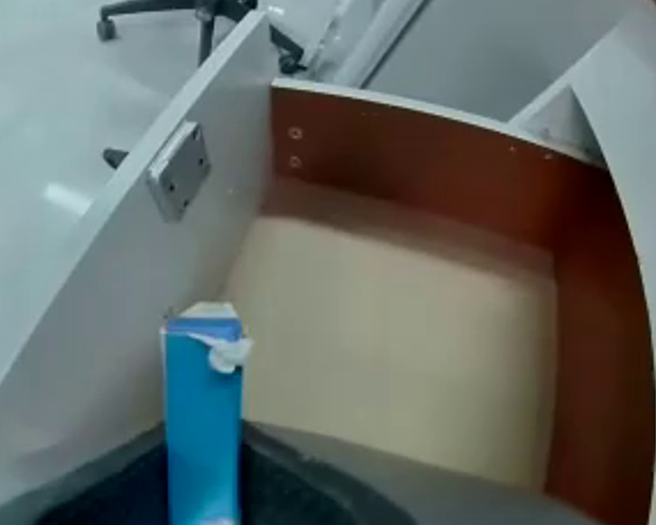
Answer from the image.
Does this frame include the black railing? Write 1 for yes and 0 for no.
0
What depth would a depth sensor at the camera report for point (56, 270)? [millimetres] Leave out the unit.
97
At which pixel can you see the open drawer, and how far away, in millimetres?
(139, 249), 137 millimetres
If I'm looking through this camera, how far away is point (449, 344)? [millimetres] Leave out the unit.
267
